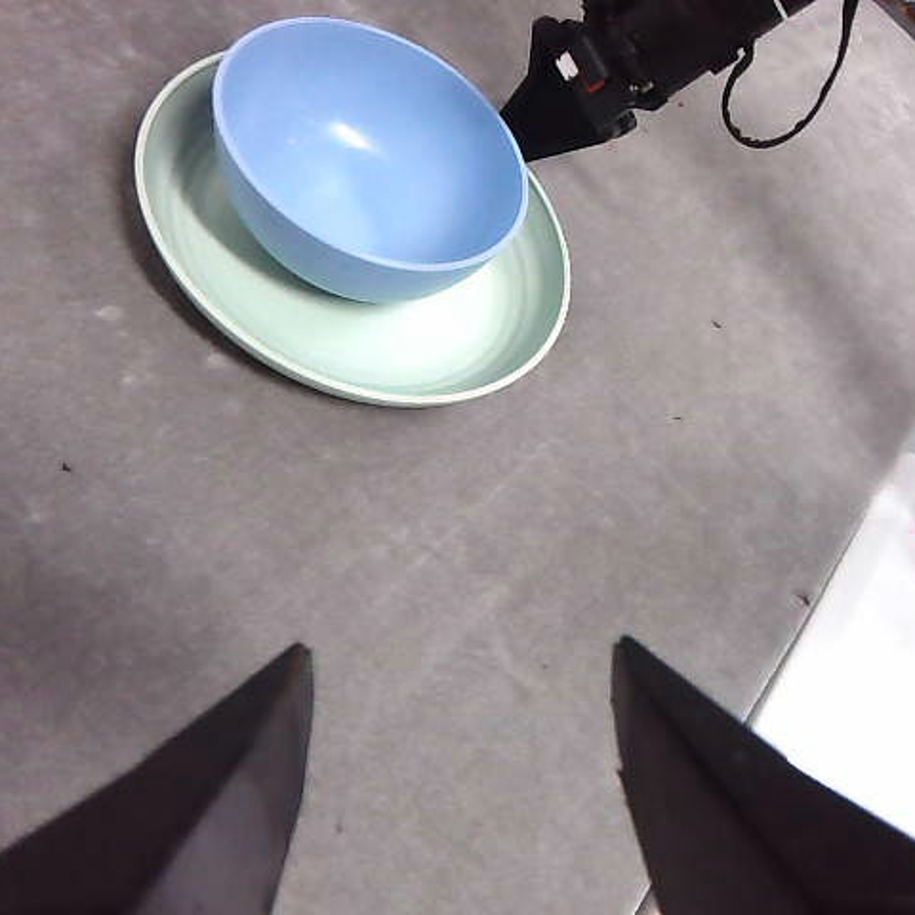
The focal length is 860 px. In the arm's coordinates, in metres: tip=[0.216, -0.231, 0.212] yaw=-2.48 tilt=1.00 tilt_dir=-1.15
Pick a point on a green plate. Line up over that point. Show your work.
Green plate: pixel (412, 344)
Spot straight below the gripper: (259, 877)
Gap right in the image ≈ 0.037 m
Gap up in the image ≈ 0.216 m
Image right, in the arm's axes = (cos(yaw), sin(yaw)) = (cos(-2.48), sin(-2.48)) = (-0.789, -0.614)
Image up, in the arm's axes = (-sin(yaw), cos(yaw)) = (0.614, -0.789)
Move = gap right × image right + gap up × image up = 0.037 × (-0.789, -0.614) + 0.216 × (0.614, -0.789) = (0.103, -0.193) m
Goal = tip + move = (0.216, -0.231) + (0.103, -0.193) = (0.319, -0.424) m
Length of the move = √(0.103² + (-0.193)²) = 0.219 m
Lined up before moving (within 0.02 m)? 0.219 ≥ 0.02, so no
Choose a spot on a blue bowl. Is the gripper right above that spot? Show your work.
Blue bowl: pixel (366, 161)
Spot straight below the gripper: (259, 877)
Gap right in the image ≈ 0.005 m
Gap up in the image ≈ 0.313 m
Image right, in the arm's axes = (cos(yaw), sin(yaw)) = (cos(-2.48), sin(-2.48)) = (-0.789, -0.614)
Image up, in the arm's axes = (-sin(yaw), cos(yaw)) = (0.614, -0.789)
Move = gap right × image right + gap up × image up = 0.005 × (-0.789, -0.614) + 0.313 × (0.614, -0.789) = (0.188, -0.250) m
Goal = tip + move = (0.216, -0.231) + (0.188, -0.250) = (0.404, -0.481) m
Length of the move = √(0.188² + (-0.250)²) = 0.313 m
Lined up (within 0.02 m)? 0.313 ≥ 0.02, so no
